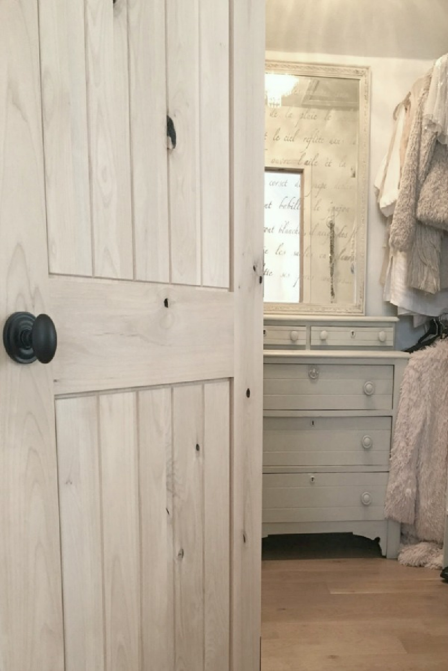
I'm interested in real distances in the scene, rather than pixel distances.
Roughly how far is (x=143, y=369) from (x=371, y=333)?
1.42m

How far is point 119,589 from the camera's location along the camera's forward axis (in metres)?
0.65

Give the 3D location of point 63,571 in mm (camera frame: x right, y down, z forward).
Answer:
(-227, 335, 574)

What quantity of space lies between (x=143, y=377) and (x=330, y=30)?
2071mm

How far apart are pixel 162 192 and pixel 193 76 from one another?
0.22 meters

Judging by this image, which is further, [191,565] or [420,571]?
[420,571]

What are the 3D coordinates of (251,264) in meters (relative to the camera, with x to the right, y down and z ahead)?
(0.06, -0.14, 0.83)

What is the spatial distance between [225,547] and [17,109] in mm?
816

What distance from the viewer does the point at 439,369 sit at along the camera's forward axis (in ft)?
5.58

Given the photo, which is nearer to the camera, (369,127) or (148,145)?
(148,145)

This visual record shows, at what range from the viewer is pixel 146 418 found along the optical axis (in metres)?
0.68

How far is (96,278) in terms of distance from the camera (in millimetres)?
603

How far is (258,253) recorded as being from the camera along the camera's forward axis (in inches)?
32.9

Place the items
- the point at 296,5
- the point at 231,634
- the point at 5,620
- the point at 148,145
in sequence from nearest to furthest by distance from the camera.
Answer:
the point at 5,620 → the point at 148,145 → the point at 231,634 → the point at 296,5

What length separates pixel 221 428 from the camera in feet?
2.61

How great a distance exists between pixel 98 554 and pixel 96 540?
0.08 ft

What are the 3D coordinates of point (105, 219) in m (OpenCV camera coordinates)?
(-0.18, -0.17, 0.61)

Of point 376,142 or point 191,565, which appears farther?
point 376,142

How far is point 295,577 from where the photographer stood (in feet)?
5.33

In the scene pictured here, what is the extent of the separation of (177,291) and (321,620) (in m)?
1.31

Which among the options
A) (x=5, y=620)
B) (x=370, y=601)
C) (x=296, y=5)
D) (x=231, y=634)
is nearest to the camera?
(x=5, y=620)

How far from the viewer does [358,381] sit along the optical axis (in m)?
1.69

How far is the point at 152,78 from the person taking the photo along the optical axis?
66cm
